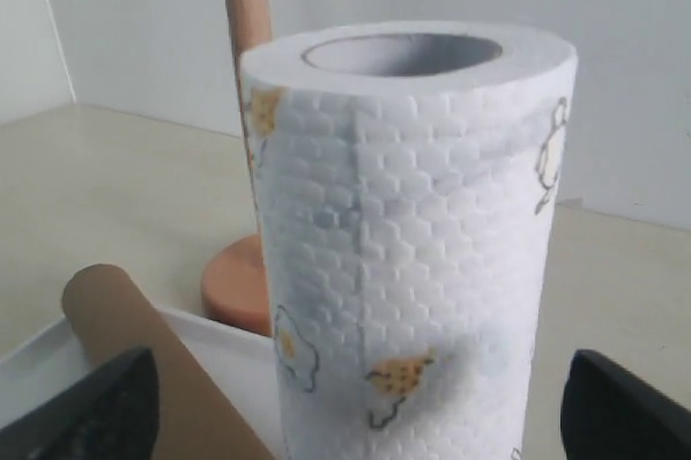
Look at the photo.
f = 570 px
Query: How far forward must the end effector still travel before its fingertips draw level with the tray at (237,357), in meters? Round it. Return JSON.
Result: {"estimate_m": 0.25}
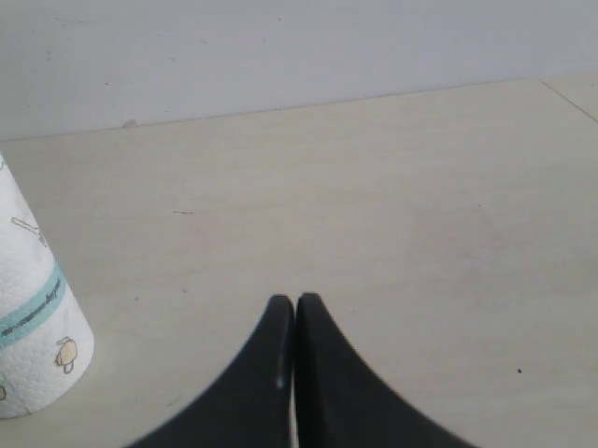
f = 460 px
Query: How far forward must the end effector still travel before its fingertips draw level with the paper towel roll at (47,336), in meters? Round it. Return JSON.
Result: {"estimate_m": 0.15}
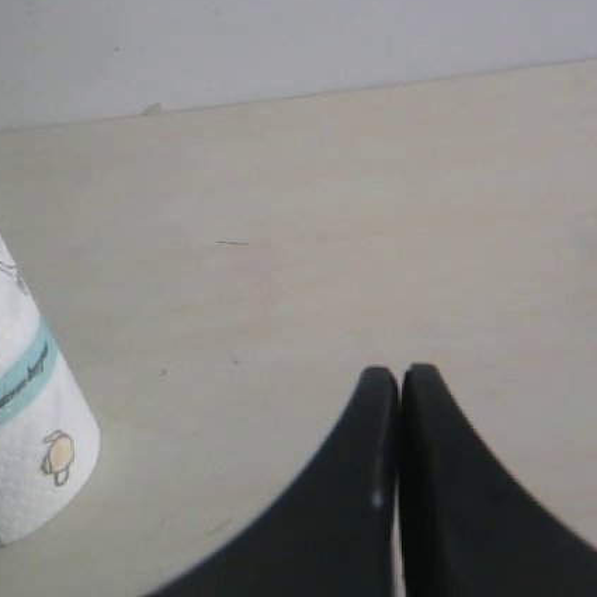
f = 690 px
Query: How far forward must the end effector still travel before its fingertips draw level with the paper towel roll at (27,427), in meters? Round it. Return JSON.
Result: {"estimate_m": 0.15}
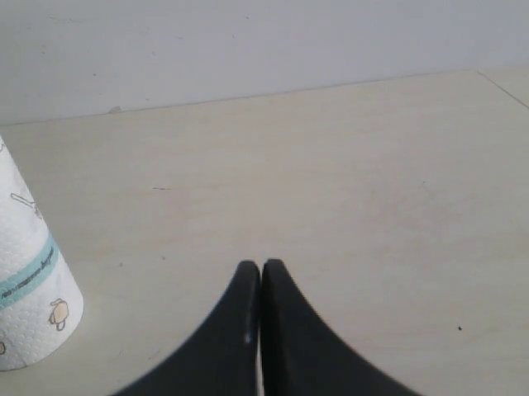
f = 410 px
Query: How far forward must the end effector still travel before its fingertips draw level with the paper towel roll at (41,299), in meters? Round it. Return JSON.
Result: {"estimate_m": 0.15}
